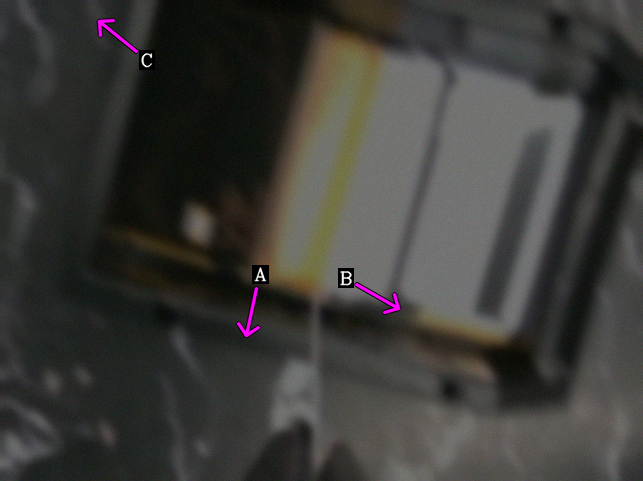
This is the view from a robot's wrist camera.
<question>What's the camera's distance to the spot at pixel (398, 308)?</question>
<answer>32.8 cm</answer>
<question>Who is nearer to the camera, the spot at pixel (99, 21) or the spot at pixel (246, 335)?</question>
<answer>the spot at pixel (246, 335)</answer>
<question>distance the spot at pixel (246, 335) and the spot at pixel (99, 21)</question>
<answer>14.0 cm</answer>
